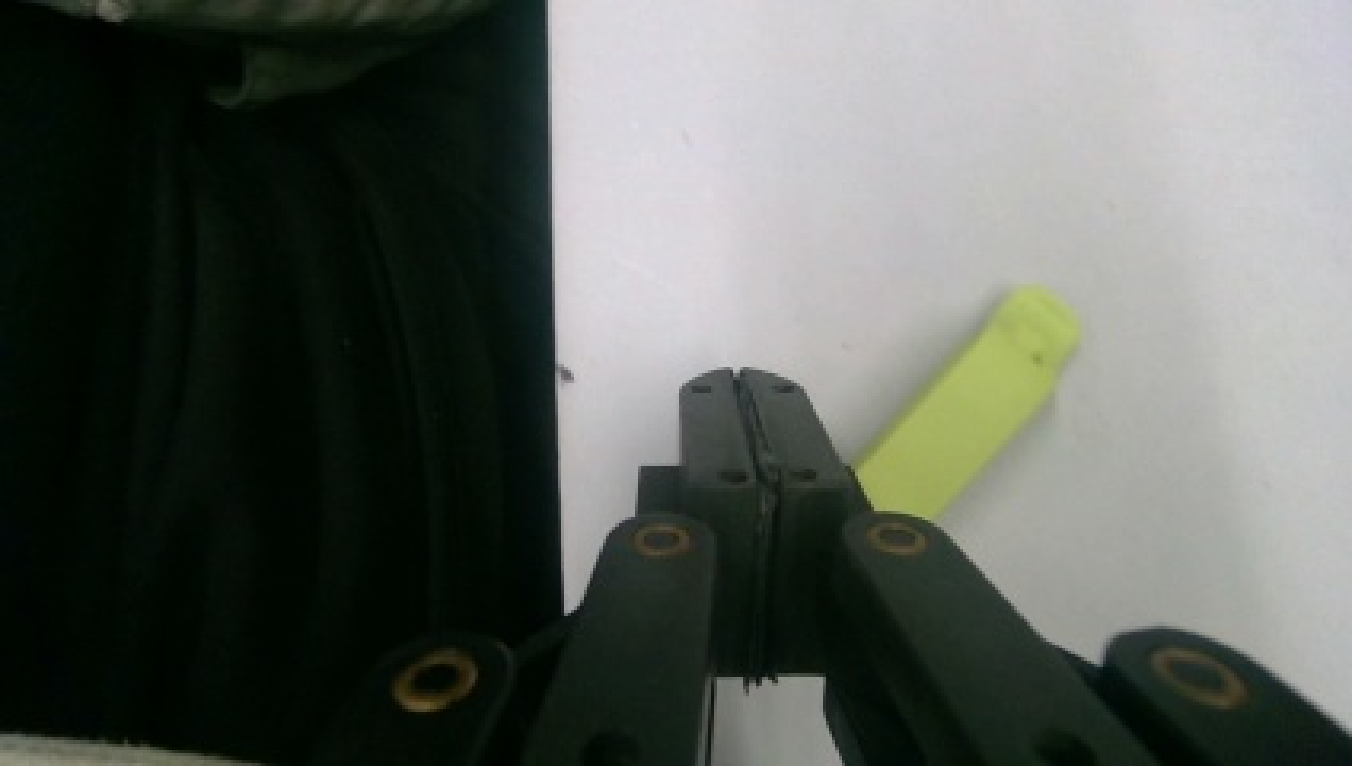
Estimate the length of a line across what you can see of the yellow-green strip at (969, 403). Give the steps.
True size ~ 1.5 cm
Edges: (938, 375), (1009, 439)
Size in pixels = sqrt((1009 - 938)**2 + (439 - 375)**2) = 96 px
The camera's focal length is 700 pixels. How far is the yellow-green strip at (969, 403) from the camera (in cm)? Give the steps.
Distance from the camera = focal length * true size / size in pixels = 700 * 1.5 / 96 = 10.9 cm
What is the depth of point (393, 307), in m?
0.171
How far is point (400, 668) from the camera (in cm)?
5.5
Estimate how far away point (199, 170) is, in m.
0.153
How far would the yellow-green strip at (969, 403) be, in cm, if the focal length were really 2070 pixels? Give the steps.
Distance from the camera = focal length * true size / size in pixels = 2070 * 1.5 / 96 = 32.3 cm
